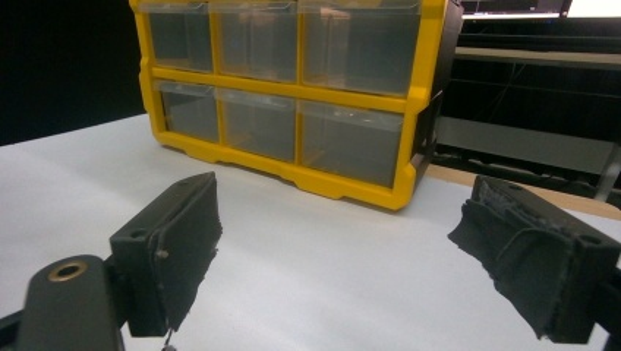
Estimate depth: point <445, 201>. Round it. Tell me briefly.
14 inches.
In the actual world, point <618, 217> is how far from point <298, 205>? Round it. Tell me briefly.
Around 15 inches, point to point.
Work out how far point <334, 319> is from the camera's viewpoint. Round it. Tell me briefly.
It's 8 inches away.
